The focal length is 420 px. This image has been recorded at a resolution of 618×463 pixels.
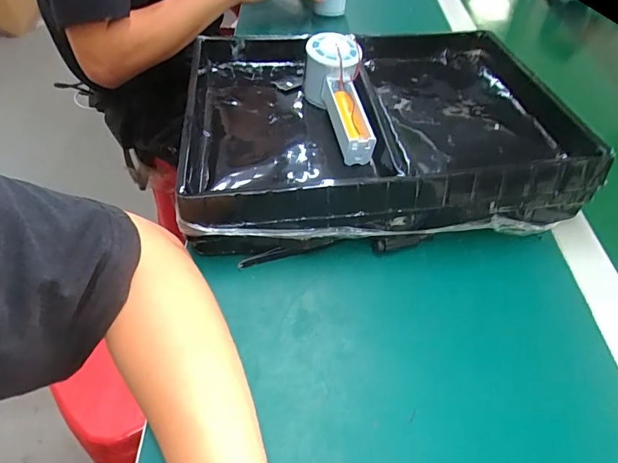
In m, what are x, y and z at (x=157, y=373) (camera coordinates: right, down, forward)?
(-0.089, 0.083, 0.249)

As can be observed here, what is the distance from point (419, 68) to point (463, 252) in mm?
283

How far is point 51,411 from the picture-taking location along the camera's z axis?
984mm

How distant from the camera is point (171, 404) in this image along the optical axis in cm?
24.3

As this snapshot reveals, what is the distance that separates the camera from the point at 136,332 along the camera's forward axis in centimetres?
26.4

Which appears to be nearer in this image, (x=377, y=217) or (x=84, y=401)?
(x=377, y=217)

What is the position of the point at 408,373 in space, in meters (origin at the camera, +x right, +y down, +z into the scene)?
(0.080, 0.114, 0.335)

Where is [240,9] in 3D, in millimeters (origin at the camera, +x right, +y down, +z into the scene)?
(-115, -371, 715)

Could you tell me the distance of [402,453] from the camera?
28.6 centimetres

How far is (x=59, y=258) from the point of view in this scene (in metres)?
0.241

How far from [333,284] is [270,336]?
0.236 feet

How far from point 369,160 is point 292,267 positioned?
12.7cm

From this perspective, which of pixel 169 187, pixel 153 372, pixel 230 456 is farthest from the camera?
pixel 169 187

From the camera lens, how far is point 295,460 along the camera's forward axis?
27.6 cm

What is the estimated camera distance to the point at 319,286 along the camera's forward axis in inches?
14.50

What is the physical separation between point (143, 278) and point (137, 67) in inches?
16.74

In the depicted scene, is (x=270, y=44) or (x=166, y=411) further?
(x=270, y=44)

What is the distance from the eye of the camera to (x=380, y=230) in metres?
0.371

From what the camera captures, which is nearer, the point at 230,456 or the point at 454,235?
the point at 230,456

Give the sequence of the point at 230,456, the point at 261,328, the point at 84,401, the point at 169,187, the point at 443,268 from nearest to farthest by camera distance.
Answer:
the point at 230,456 → the point at 261,328 → the point at 443,268 → the point at 84,401 → the point at 169,187

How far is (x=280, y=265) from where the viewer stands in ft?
1.240

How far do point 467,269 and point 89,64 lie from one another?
0.562 metres

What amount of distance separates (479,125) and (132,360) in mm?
388
